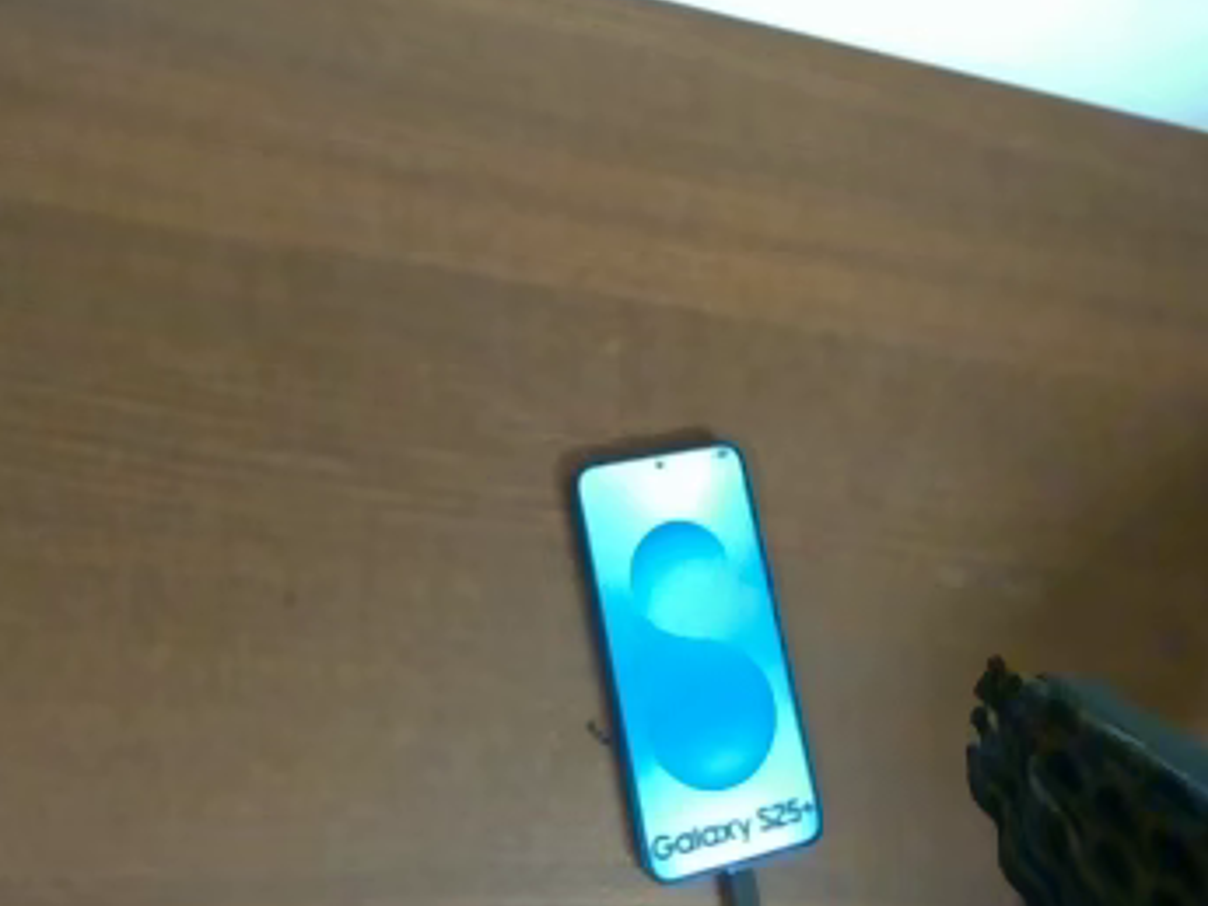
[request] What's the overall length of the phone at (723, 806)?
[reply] 6.2 inches.
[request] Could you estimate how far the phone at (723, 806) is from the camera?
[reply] 17.0 inches.
